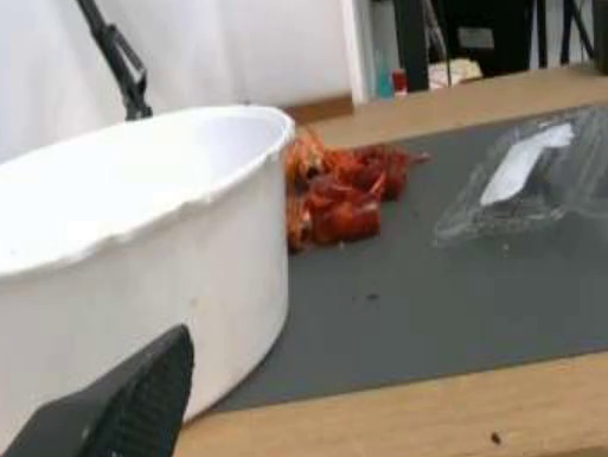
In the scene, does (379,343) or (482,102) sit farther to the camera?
(482,102)

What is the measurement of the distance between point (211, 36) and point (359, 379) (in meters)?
0.65

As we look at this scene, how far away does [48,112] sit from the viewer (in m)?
0.92

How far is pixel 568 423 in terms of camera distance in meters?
0.24

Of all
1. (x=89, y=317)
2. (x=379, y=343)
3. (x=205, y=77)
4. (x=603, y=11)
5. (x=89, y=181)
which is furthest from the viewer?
(x=205, y=77)

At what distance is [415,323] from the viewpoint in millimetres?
337

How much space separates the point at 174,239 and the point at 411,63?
0.78 m

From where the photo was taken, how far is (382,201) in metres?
0.51

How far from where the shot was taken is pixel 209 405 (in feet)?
1.02

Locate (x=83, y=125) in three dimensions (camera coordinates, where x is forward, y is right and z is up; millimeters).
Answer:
(924, -325, 114)

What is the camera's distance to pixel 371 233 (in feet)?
1.48

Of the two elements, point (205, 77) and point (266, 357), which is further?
point (205, 77)

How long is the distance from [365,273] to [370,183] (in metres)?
0.12

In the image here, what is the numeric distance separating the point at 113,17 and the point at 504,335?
743 millimetres

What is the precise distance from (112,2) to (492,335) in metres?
0.74

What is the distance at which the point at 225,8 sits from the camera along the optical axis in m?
0.85

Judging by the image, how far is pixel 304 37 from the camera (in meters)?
0.83

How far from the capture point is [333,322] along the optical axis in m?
0.36

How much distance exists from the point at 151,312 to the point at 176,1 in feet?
2.17

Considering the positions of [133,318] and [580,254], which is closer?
[133,318]

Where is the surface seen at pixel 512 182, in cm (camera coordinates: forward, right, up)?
(41.5, 15.5, 2.6)

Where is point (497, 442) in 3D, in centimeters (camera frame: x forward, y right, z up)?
(24.6, 8.7, -7.2)

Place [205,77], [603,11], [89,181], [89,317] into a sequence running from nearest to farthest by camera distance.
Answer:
[89,317] → [89,181] → [603,11] → [205,77]
